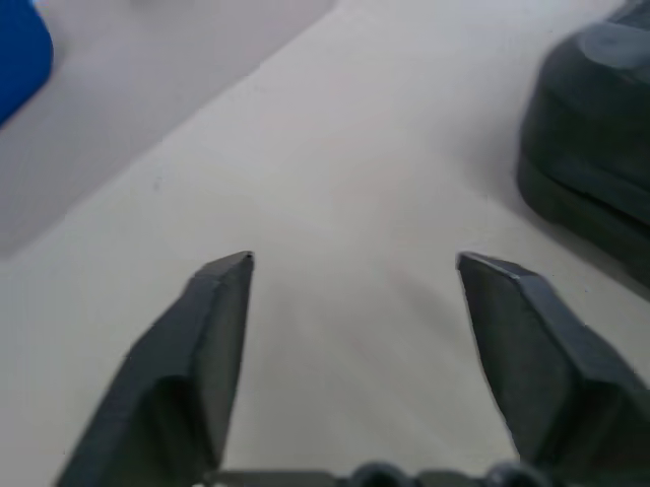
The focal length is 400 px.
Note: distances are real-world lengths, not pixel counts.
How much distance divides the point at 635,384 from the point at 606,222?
0.097 metres

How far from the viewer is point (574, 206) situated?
0.143 metres

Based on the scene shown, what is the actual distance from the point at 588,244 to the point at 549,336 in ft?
0.347

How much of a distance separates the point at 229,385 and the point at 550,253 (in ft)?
0.425

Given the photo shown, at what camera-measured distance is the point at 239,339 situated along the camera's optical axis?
8.4 cm

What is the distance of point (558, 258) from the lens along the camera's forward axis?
0.488 ft

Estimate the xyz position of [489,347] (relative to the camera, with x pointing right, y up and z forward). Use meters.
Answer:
(0.035, -0.021, 0.086)

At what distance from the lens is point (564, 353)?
0.062 metres

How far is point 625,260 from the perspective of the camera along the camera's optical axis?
0.455ft

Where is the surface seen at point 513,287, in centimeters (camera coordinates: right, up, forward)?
(3.6, -0.7, 7.6)

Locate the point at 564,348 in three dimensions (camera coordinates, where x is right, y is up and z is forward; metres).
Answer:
(0.037, -0.016, 0.062)

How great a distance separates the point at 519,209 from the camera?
0.529 feet

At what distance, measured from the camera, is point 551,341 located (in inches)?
2.52

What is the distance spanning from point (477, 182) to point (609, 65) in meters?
0.060

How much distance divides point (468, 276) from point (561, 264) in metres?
0.066

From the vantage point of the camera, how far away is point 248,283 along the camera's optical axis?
97 millimetres

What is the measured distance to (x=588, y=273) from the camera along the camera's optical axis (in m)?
0.144

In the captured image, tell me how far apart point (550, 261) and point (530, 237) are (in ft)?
0.038
